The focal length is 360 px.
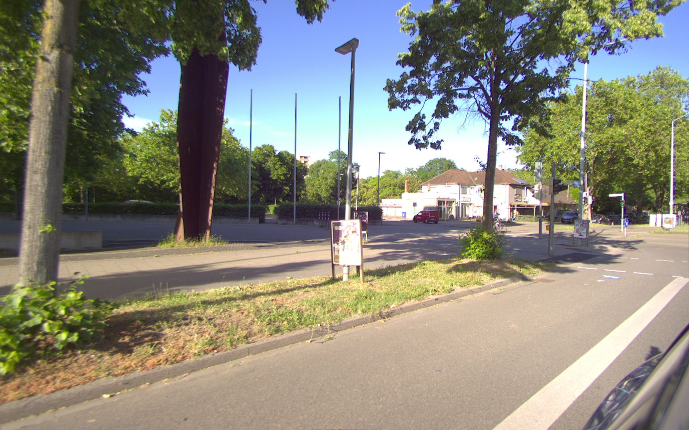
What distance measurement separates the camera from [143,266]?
795cm

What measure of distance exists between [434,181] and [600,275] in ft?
211

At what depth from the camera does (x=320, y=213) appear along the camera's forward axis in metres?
26.6

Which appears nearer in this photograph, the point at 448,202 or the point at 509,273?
the point at 509,273

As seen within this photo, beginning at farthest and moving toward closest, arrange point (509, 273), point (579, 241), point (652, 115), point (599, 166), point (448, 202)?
point (448, 202), point (599, 166), point (652, 115), point (579, 241), point (509, 273)

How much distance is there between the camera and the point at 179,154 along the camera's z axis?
37.5 ft

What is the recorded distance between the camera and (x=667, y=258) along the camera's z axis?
12655 mm

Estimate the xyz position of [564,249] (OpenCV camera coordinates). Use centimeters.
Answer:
(942, 155, 1497)

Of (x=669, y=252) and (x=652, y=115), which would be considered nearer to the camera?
(x=669, y=252)

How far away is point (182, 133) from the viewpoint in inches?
455

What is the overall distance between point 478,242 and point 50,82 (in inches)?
363

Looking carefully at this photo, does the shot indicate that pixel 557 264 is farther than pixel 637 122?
No

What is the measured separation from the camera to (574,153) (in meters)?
40.8

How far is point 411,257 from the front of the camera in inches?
440

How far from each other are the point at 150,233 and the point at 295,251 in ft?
28.8

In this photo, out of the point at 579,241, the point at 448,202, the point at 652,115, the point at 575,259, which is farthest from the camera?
the point at 448,202

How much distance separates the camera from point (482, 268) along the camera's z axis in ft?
27.7

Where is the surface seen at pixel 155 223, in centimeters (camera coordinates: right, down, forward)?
(-1234, 80, 2385)

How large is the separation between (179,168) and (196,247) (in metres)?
2.53

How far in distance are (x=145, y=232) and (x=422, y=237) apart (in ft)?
44.3

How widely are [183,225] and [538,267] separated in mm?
10771

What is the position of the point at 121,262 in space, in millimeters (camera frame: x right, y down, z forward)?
(-5082, 1147, 8304)

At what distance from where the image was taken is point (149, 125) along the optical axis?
104 feet
